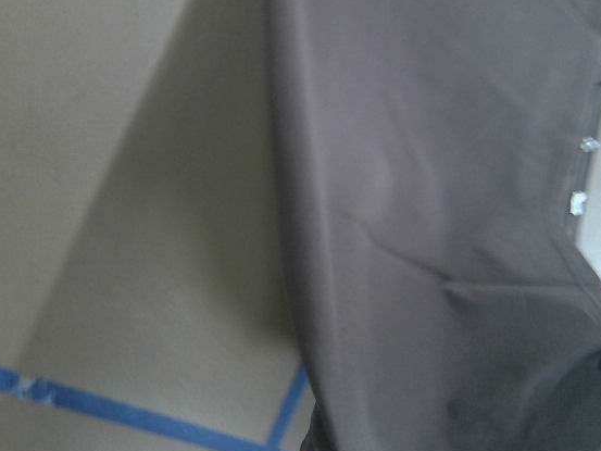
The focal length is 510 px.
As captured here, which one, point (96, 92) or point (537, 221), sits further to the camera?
point (537, 221)

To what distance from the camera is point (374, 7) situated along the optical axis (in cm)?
30.2

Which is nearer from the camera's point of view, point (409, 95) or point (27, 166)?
point (27, 166)

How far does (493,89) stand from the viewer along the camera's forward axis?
1.188 ft

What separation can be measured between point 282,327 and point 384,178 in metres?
0.107

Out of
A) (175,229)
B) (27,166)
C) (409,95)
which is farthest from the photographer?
(409,95)

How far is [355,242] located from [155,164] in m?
0.119

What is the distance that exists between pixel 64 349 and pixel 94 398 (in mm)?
27

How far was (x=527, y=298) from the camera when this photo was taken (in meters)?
0.371

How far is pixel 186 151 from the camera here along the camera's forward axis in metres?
0.252

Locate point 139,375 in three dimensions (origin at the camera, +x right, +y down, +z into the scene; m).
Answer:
(-0.078, 0.072, 0.243)

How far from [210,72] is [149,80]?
0.105 ft

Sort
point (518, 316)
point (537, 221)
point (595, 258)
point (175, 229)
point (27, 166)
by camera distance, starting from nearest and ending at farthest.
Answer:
point (27, 166), point (175, 229), point (518, 316), point (537, 221), point (595, 258)

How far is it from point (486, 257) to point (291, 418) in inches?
6.82

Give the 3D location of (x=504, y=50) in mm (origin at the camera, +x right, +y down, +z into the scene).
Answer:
(148, -127, 369)

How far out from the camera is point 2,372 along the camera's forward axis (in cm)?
21.2

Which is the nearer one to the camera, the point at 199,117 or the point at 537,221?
the point at 199,117

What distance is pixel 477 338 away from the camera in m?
0.344

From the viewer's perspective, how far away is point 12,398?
8.45 inches

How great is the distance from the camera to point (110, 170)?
23.4 centimetres

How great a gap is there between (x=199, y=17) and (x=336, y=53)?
0.260ft

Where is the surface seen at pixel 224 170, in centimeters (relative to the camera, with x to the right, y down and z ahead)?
(-3.9, -2.9, 26.2)

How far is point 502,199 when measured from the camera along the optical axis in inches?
14.47
